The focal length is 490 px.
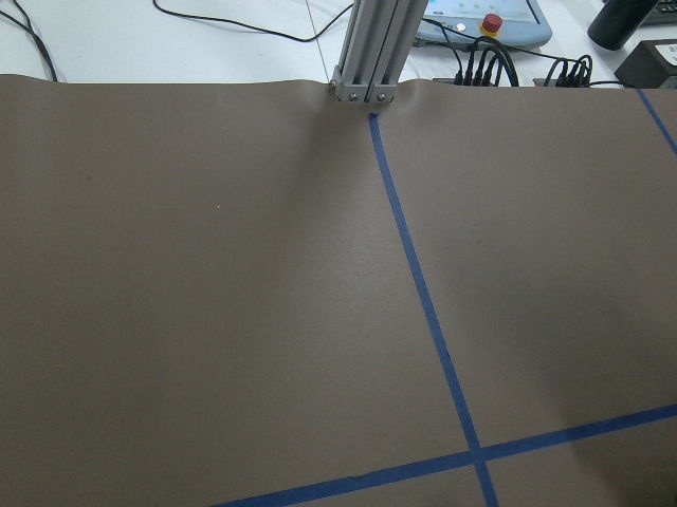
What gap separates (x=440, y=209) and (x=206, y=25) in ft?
1.53

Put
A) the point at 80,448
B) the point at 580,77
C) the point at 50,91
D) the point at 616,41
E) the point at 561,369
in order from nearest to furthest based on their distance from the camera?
the point at 80,448
the point at 561,369
the point at 50,91
the point at 580,77
the point at 616,41

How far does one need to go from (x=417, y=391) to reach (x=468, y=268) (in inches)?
5.24

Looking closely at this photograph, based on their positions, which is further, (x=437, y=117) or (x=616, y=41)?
(x=616, y=41)

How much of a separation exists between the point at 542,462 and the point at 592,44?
0.80m

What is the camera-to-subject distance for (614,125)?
0.61m

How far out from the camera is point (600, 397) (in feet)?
1.41

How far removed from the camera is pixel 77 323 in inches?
14.67

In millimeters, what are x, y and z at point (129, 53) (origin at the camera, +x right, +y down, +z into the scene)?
(-281, -272, 659)

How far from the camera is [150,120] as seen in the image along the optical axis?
47.7 cm

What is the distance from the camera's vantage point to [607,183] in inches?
22.12

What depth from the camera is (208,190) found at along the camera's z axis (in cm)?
45.2

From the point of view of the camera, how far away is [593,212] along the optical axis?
53.6 centimetres

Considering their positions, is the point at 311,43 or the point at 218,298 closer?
the point at 218,298

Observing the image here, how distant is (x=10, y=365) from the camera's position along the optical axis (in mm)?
349

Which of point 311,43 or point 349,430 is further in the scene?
point 311,43

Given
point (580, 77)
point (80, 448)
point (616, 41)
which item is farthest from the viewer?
point (616, 41)

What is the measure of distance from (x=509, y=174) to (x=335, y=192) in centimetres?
20.0

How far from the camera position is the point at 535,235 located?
504 millimetres

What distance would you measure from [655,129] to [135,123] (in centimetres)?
62.2

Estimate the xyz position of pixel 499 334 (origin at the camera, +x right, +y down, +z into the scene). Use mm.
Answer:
(144, 71, 440)

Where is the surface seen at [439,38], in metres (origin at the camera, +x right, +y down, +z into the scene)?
(0.157, -0.338, 0.764)

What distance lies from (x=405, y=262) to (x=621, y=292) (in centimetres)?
22.5
